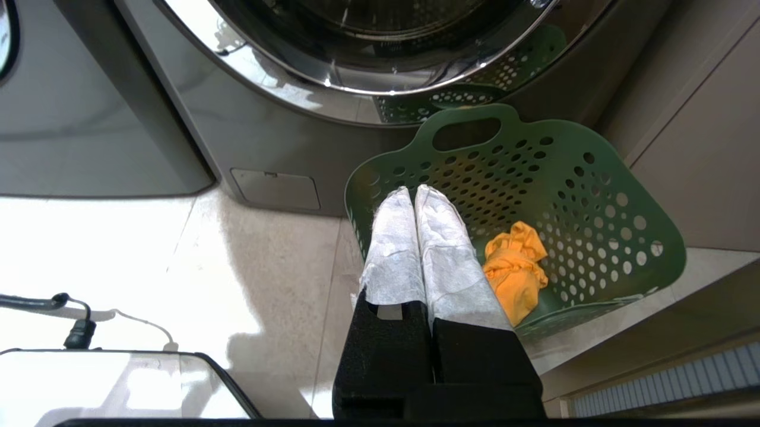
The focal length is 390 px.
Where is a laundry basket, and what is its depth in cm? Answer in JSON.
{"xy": [564, 177], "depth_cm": 62.6}
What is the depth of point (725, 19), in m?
0.428
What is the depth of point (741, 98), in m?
0.468
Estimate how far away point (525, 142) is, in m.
0.589
